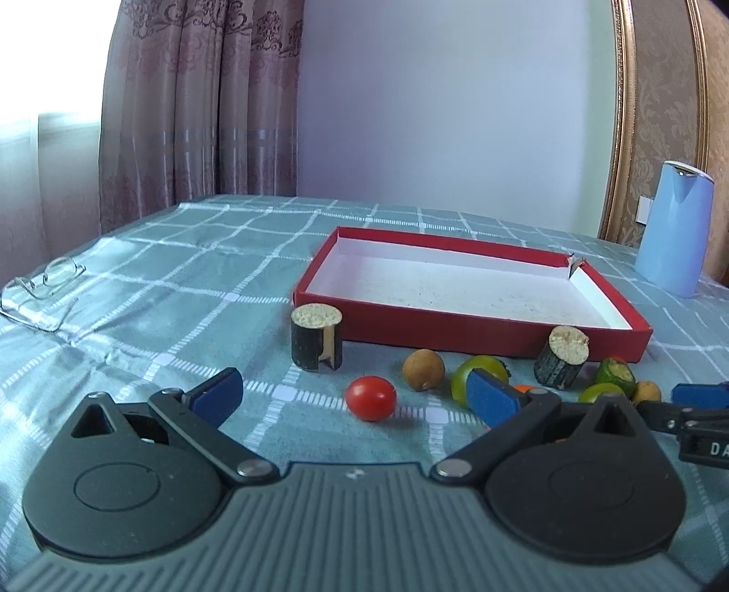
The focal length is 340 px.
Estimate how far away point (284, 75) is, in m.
1.183
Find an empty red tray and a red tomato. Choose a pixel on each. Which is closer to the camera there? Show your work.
Empty red tray: at (455, 330), depth ≈ 23.0 cm
Red tomato: at (370, 397), depth ≈ 17.3 cm
Comparison: 17.3 < 23.0
Closer to the camera: red tomato
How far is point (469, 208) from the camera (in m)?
1.169
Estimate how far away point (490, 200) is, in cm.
112.4
